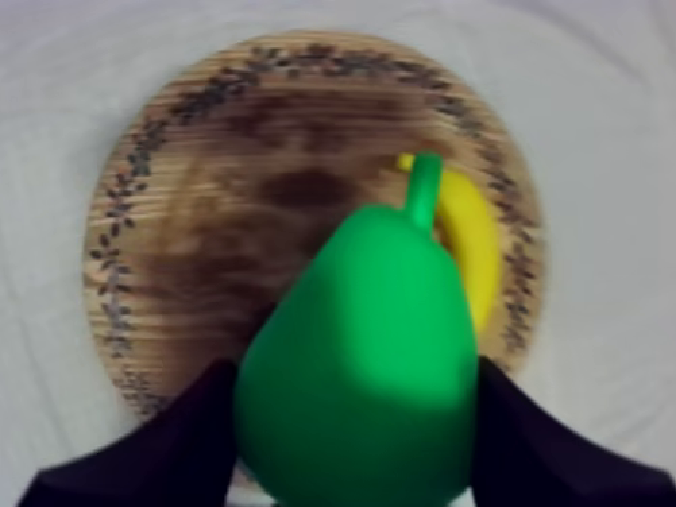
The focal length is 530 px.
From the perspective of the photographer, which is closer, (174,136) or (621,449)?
(174,136)

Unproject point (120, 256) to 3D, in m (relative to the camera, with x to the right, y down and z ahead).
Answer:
(-0.133, 0.002, 0.303)

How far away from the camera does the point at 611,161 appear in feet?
1.207

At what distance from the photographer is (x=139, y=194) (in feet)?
0.998

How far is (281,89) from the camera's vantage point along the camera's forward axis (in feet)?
1.047

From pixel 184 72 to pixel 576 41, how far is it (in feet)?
0.966

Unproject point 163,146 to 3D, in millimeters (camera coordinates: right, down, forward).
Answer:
(-108, -66, 306)

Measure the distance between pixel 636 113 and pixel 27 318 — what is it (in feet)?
1.578

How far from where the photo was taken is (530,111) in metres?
0.354

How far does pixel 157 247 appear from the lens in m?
0.309

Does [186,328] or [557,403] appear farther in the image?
[557,403]

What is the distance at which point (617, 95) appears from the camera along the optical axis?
0.368 m

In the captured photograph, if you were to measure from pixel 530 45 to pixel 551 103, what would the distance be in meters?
0.047

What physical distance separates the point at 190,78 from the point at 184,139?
3.9 cm

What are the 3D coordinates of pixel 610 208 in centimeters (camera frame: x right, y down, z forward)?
(21.2, -3.6, 36.9)

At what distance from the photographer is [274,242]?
0.325m

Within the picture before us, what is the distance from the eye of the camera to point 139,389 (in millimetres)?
304

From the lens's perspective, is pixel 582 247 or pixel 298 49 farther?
pixel 582 247

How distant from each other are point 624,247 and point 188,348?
33.1 centimetres

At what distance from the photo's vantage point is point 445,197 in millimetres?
316

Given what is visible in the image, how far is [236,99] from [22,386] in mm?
237
